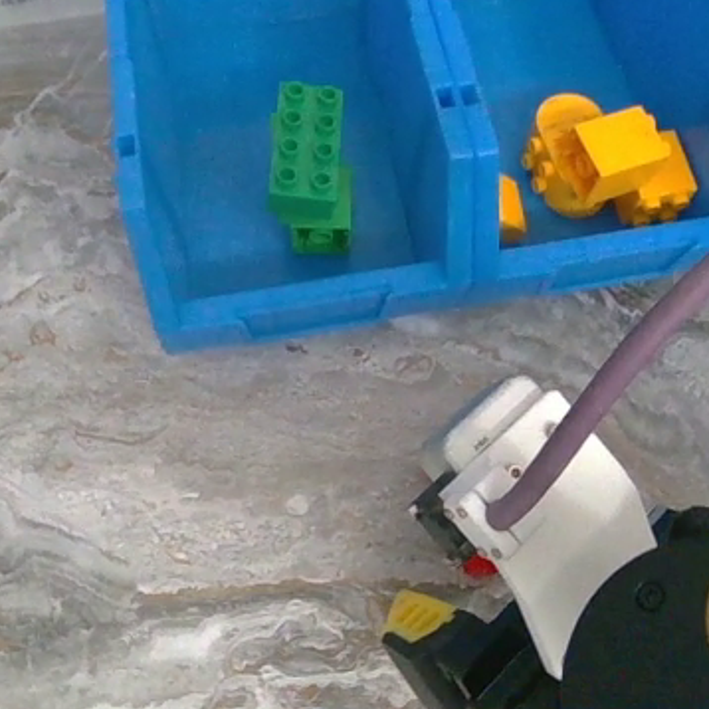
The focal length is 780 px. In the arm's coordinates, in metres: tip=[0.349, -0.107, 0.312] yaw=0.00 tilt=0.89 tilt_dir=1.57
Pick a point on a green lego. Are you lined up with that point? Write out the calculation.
Green lego: at (309, 165)
Going straight down, the gripper lands at: (333, 652)
Error right in the image ≈ -0.009 m
Error up in the image ≈ 0.207 m
Image right, in the arm's axes = (cos(yaw), sin(yaw)) = (cos(0.00), sin(0.00)) = (1.000, 0.000)
Image up, in the arm's axes = (-sin(yaw), cos(yaw)) = (0.000, 1.000)
Move = error right * image right + error up * image up = -0.009 * (1.000, 0.000) + 0.207 * (0.000, 1.000) = (-0.009, 0.207) m
New position = tip + move = (0.349, -0.107) + (-0.009, 0.207) = (0.340, 0.100) m
Length of the move = sqrt((-0.009)^2 + 0.207^2) = 0.207 m
Lined up (within 0.02 m)? 0.207 >= 0.02, so no
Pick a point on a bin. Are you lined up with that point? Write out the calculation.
Bin: at (270, 303)
Going straight down, the gripper lands at: (333, 652)
Error right in the image ≈ -0.028 m
Error up in the image ≈ 0.150 m
Image right, in the arm's axes = (cos(yaw), sin(yaw)) = (cos(0.00), sin(0.00)) = (1.000, 0.000)
Image up, in the arm's axes = (-sin(yaw), cos(yaw)) = (0.000, 1.000)
Move = error right * image right + error up * image up = -0.028 * (1.000, 0.000) + 0.150 * (0.000, 1.000) = (-0.028, 0.150) m
New position = tip + move = (0.349, -0.107) + (-0.028, 0.150) = (0.321, 0.043) m
Length of the move = sqrt((-0.028)^2 + 0.150^2) = 0.153 m
Lined up (within 0.02 m)? 0.153 >= 0.02, so no
